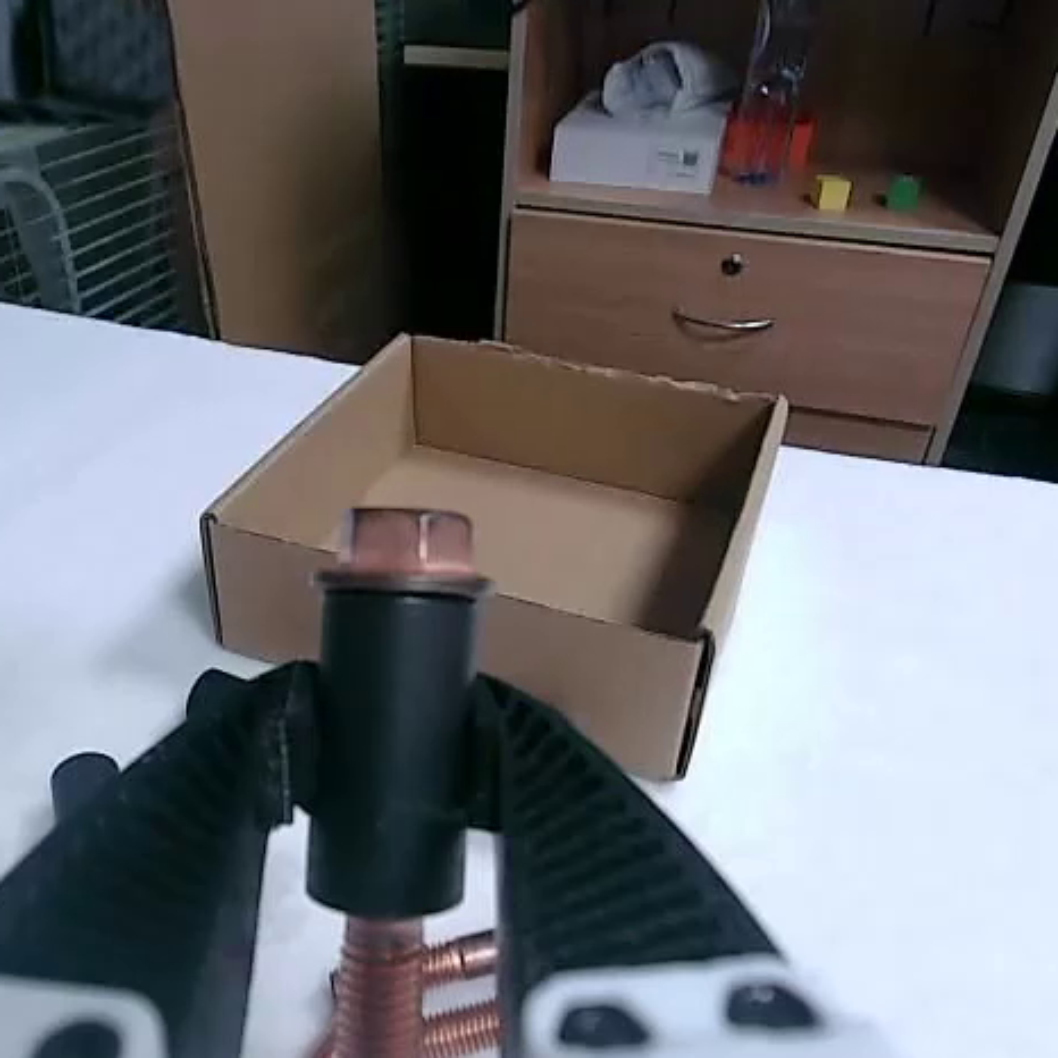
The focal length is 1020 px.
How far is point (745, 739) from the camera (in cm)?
30.0
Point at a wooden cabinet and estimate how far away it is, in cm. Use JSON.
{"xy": [575, 273], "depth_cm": 120.9}
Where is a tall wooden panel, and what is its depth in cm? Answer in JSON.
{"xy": [280, 171], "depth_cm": 130.6}
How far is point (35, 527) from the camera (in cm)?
38.9
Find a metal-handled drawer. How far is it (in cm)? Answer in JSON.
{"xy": [813, 318], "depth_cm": 112.4}
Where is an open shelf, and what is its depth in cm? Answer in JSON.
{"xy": [945, 214], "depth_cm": 108.0}
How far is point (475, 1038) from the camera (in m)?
0.22
